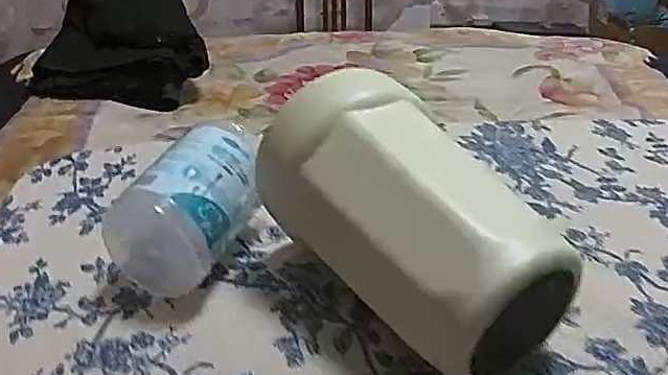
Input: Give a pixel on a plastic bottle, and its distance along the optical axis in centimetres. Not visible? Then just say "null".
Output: (187, 211), 27.1 centimeters
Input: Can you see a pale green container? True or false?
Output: True.
